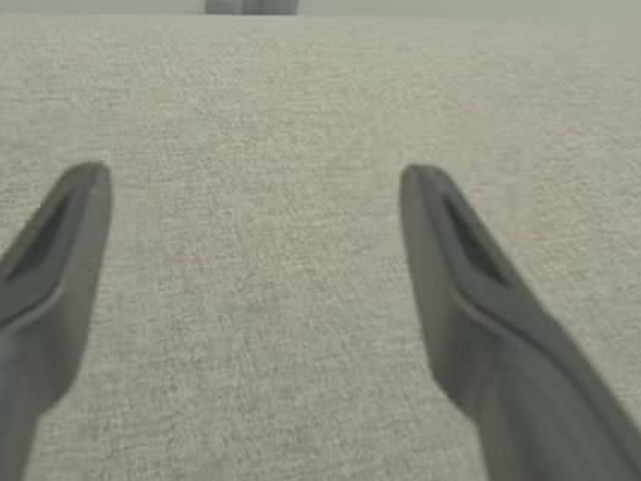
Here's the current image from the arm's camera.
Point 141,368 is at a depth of 0.19 metres.
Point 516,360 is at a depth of 0.08 metres.
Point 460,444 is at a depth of 0.19 metres.
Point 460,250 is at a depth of 0.10 metres.
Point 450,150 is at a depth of 0.29 metres.
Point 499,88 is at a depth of 0.35 metres.
